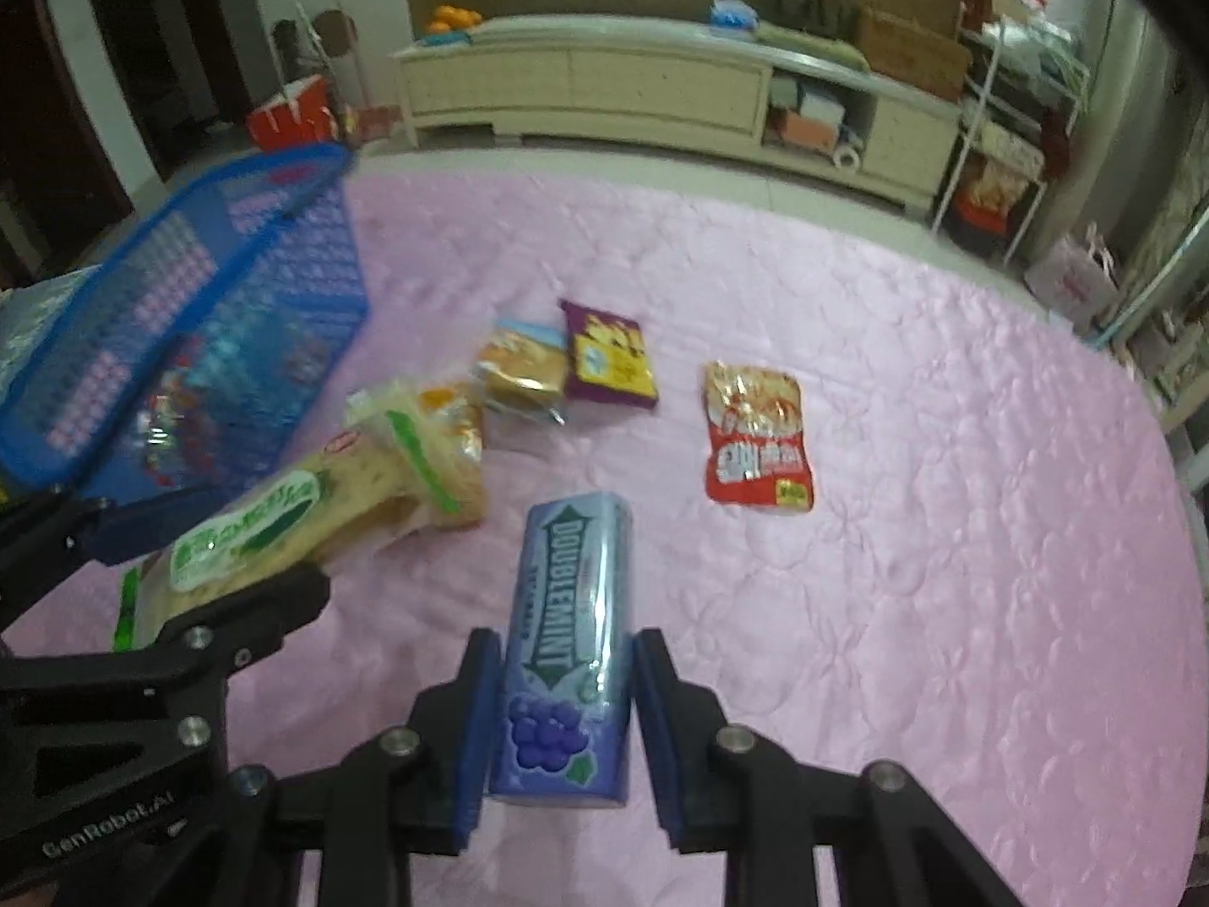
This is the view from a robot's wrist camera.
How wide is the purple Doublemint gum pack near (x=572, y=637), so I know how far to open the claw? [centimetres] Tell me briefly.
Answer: The purple Doublemint gum pack near (x=572, y=637) has a width of 2.8cm.
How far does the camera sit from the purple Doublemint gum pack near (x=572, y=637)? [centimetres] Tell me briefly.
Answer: The purple Doublemint gum pack near (x=572, y=637) is at a depth of 10.9cm.
